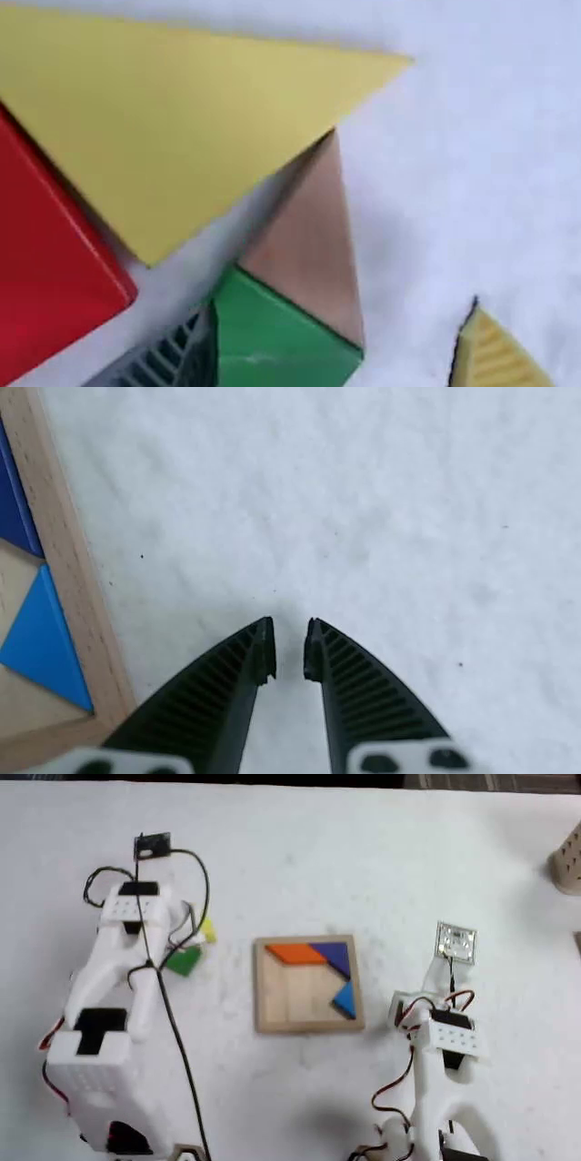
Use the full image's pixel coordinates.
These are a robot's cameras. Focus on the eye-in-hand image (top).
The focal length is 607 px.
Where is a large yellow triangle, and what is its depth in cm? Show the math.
Location: (147, 123)
Opposite edges: (136, 256), (165, 23)
Span in the image = sqrt((165 - 136)**2 + (256 - 23)**2) = 235 px
True span ~ 4.7 cm
Depth = focal length * true span / span in the image = 607 * 4.7 / 235 = 12.1 cm
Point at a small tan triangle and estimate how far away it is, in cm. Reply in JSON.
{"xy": [306, 241], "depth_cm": 12.5}
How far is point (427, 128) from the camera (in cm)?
13.2
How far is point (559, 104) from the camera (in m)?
0.132
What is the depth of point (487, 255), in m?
0.139
